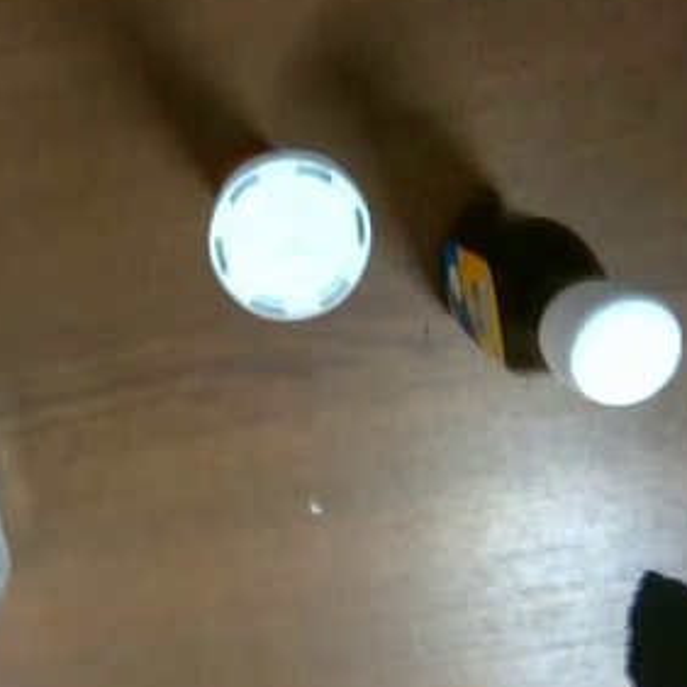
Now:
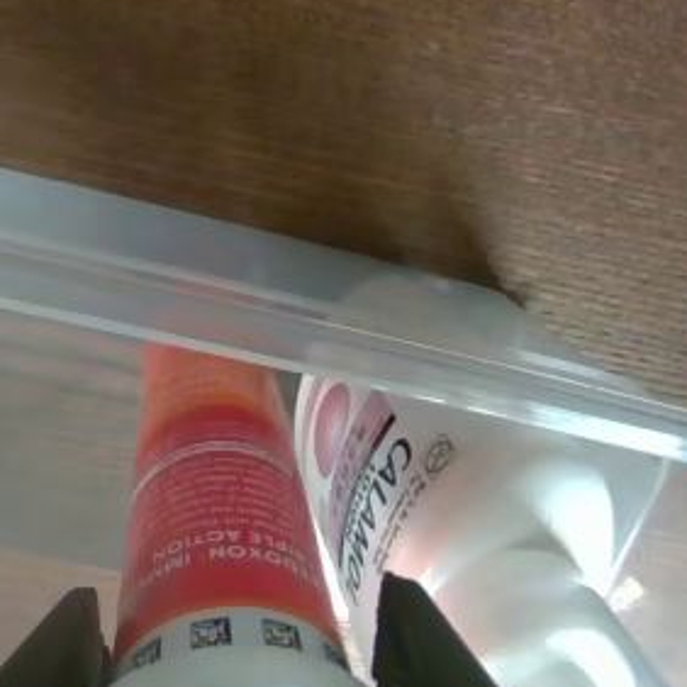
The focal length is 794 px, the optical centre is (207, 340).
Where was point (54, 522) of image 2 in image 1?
out of view
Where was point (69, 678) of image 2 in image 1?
on the gripper
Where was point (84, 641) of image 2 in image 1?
on the gripper
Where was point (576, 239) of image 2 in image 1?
out of view
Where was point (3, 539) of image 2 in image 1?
out of view
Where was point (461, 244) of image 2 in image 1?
out of view
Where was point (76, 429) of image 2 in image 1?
out of view
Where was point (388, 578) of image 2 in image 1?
on the gripper
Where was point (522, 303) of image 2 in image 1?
out of view
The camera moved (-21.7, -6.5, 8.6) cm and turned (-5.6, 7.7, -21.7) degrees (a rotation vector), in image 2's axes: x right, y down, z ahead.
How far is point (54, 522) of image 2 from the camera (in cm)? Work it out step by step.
Match in image 1: out of view, so can't triangulate
Depth ≈ 23.6 cm
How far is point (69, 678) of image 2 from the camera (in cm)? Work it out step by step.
Match in image 1: it moves with the camera, so can't triangulate
Depth ≈ 7.5 cm
